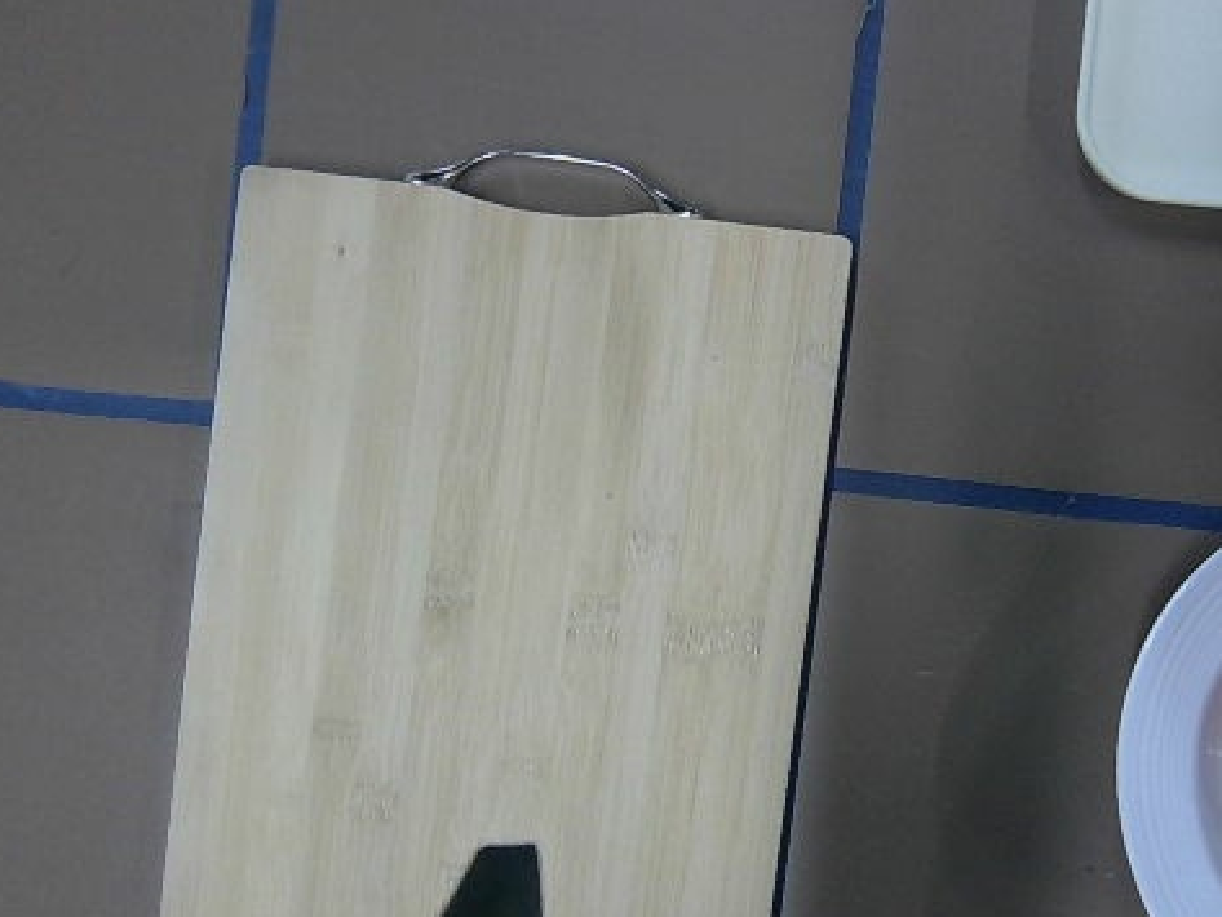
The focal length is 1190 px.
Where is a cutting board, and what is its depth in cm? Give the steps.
Location: (512, 618)
Edge pixels: (195, 581), (805, 655)
Apparent size = √((805 - 195)² + (655 - 581)²) = 614 px
Real size ≈ 24.5 cm
Distance = focal length · real size / apparent size = 1190 · 24.5 / 614 = 47.5 cm
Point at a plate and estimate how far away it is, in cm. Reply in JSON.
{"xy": [1207, 773], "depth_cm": 46.4}
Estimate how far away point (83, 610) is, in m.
0.48
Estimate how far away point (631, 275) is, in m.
0.47
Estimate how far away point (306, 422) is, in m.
0.47
